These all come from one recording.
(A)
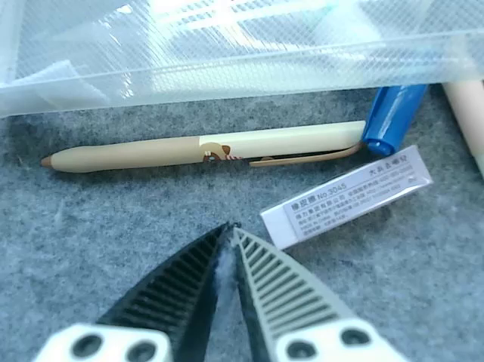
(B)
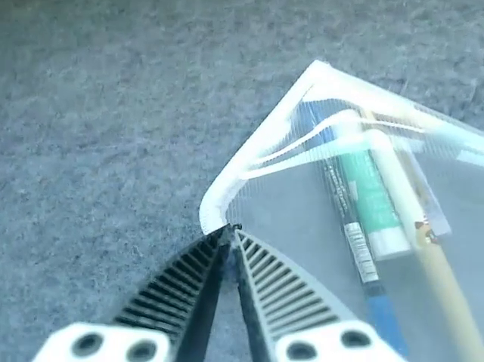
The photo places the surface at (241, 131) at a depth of 22.2 cm.
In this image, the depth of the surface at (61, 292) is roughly 20.1 cm.
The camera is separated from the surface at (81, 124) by 25.2 cm.
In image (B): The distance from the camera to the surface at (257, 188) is 19.1 cm.
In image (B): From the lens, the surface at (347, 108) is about 19.8 cm away.
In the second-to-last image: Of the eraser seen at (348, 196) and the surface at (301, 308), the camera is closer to the surface at (301, 308).
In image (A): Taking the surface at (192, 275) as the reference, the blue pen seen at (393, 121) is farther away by 2.1 cm.
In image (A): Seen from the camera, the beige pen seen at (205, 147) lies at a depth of 13.3 cm.
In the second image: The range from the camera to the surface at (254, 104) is 22.8 cm.
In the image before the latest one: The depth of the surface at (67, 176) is 14.8 cm.
